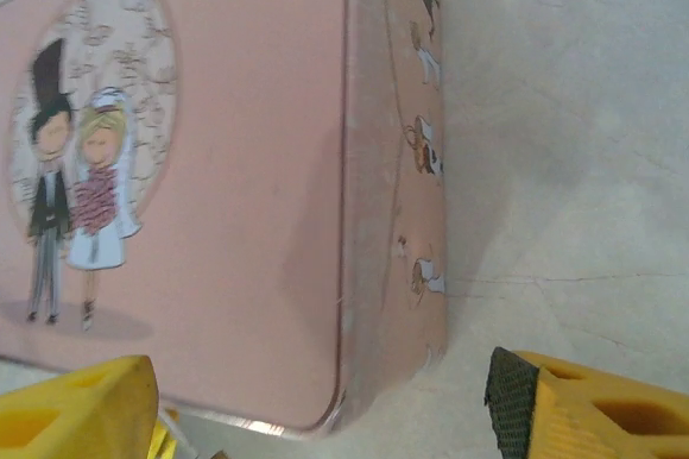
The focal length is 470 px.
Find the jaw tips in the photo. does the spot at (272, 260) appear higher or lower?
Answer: Higher.
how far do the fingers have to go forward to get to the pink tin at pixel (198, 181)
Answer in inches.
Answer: 2.7in.
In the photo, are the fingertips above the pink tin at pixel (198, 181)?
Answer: No.
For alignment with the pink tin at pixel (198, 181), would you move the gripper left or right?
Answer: Left.
